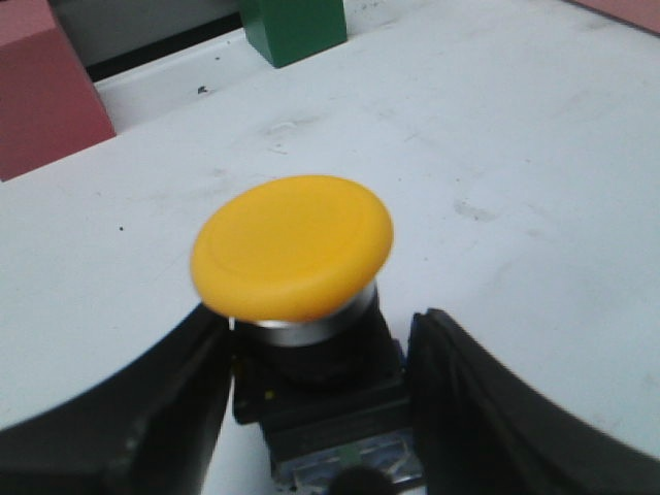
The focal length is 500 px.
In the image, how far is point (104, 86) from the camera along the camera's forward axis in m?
0.309

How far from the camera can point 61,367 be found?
16.8 centimetres

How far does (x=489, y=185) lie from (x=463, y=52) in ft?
0.363

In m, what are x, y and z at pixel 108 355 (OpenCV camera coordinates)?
(-0.074, 0.043, 0.169)

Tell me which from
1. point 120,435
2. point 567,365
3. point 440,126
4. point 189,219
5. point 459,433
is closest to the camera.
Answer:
point 120,435

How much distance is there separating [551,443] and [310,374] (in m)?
0.047

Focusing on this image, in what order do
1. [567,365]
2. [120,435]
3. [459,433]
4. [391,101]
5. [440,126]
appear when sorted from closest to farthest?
1. [120,435]
2. [459,433]
3. [567,365]
4. [440,126]
5. [391,101]

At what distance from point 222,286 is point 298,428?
0.037m

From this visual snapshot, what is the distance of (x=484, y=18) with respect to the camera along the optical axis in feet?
0.992

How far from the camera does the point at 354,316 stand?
0.325 feet

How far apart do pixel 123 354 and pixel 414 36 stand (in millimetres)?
234

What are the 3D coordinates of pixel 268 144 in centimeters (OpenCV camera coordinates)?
(-3.0, -3.8, 24.3)

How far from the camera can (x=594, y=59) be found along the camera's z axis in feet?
0.831

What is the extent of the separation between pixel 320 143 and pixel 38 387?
0.147 m

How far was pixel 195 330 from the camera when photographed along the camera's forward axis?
0.328ft

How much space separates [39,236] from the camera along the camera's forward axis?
0.218 meters

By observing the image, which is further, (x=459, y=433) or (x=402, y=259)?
(x=402, y=259)

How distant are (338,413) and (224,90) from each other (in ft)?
0.734

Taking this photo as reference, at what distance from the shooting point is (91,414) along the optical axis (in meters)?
0.072

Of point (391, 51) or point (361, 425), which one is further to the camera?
point (391, 51)

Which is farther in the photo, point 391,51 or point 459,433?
point 391,51

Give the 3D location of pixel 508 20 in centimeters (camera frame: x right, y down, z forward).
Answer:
(10.3, -11.9, 29.5)

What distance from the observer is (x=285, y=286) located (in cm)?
8.6
